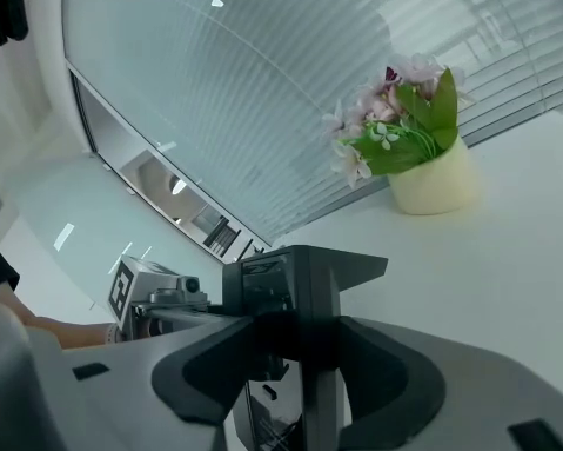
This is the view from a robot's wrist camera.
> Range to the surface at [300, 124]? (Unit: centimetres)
Roughly 35.7 cm from the viewpoint.
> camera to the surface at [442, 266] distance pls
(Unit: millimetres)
Somewhere near 154 mm.
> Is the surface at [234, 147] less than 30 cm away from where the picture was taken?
no
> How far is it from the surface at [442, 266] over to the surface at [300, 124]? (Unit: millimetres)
approx 366 mm
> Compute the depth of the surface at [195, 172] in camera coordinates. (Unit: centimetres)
The camera is 64.2 cm from the surface at [195, 172].
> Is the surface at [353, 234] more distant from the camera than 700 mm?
no
